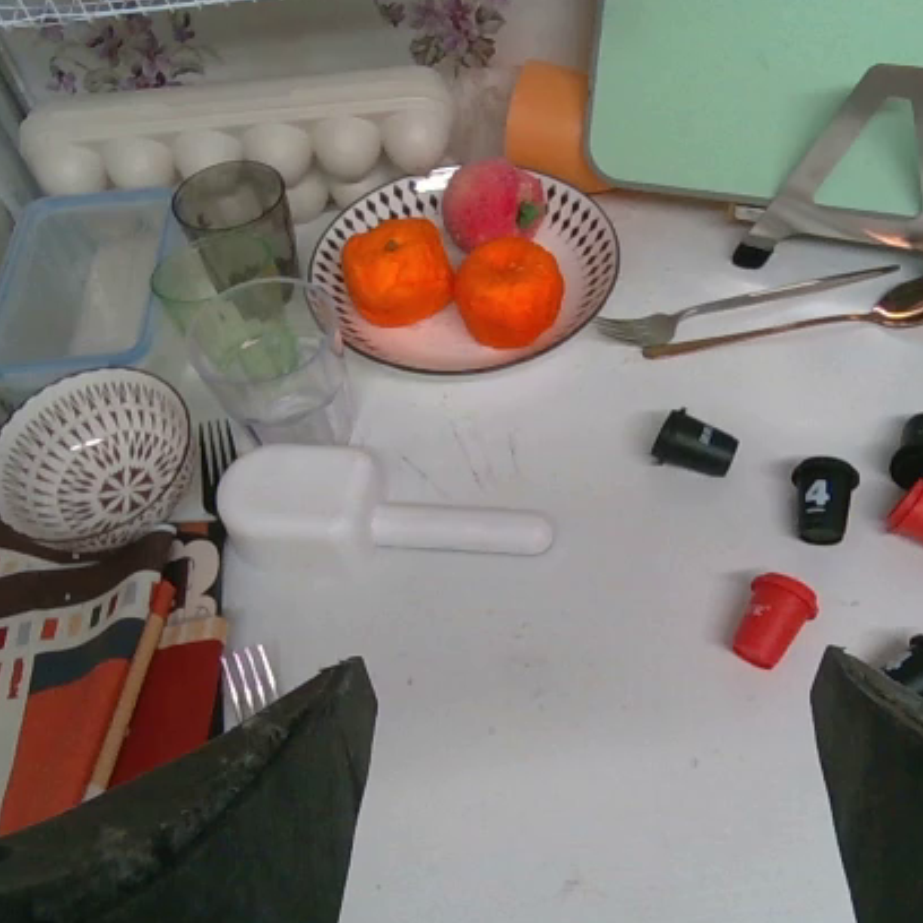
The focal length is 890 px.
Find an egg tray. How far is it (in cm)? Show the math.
Position in the image: (340, 134)
Edge pixels: (34, 172), (449, 135)
Size in pixels = sqrt((449 - 34)^2 + (172 - 135)^2) = 417 px
True size: about 28.4 cm
Depth = focal length * true size / size in pixels = 890 * 28.4 / 417 = 60.6 cm
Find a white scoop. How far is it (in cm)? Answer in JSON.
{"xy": [299, 507], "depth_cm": 47.5}
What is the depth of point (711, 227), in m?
0.639
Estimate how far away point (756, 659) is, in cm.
44.1
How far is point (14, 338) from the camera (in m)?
0.536
